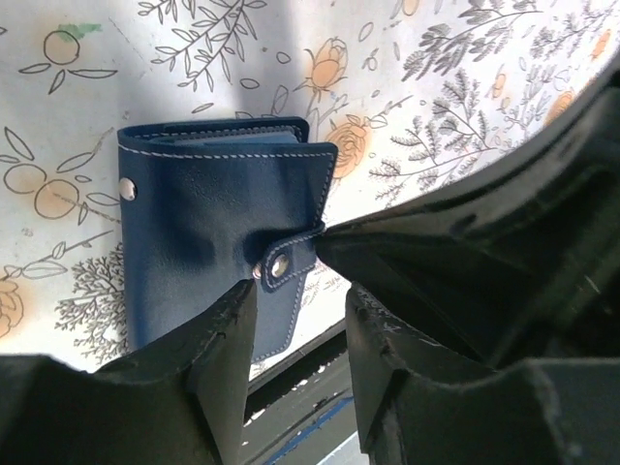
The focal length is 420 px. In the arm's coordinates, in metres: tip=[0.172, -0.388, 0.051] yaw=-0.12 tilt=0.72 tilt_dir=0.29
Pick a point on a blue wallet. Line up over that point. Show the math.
Blue wallet: at (226, 178)
Where the gripper would land: (270, 266)
Offset right in the image: about -0.013 m
Offset up in the image: about 0.039 m
Image right, in the arm's axes = (cos(yaw), sin(yaw)) = (cos(-0.12), sin(-0.12)) = (0.993, -0.120)
Image up, in the arm's axes = (-sin(yaw), cos(yaw)) = (0.120, 0.993)
Move = offset right * image right + offset up * image up = -0.013 * (0.993, -0.120) + 0.039 * (0.120, 0.993) = (-0.008, 0.040) m
Goal = tip + move = (0.172, -0.388) + (-0.008, 0.040) = (0.164, -0.348) m
Distance to move = sqrt((-0.008)^2 + 0.040^2) = 0.041 m
Lined up before the move (within 0.02 m)? 0.041 >= 0.02, so no
